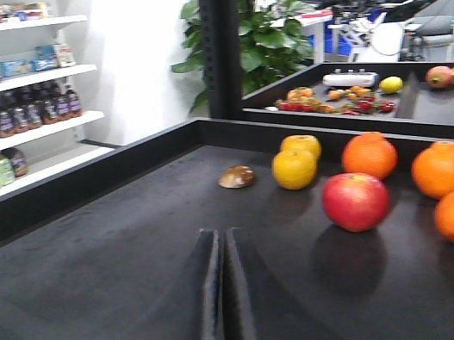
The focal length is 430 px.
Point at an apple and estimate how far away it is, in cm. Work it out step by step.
Pixel: (355, 198)
Endpoints: (322, 202), (388, 202)
Apparent size = 388 - 322 = 66 px
True size ≈ 9.5 cm
Depth = focal length × true size / apparent size = 430 × 9.5 / 66 = 61.9 cm
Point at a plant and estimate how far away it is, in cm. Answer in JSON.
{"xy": [275, 47], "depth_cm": 234.3}
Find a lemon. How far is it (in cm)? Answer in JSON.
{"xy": [391, 83], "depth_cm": 141.6}
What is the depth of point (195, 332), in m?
0.07
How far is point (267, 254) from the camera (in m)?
0.63
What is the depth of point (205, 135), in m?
1.13
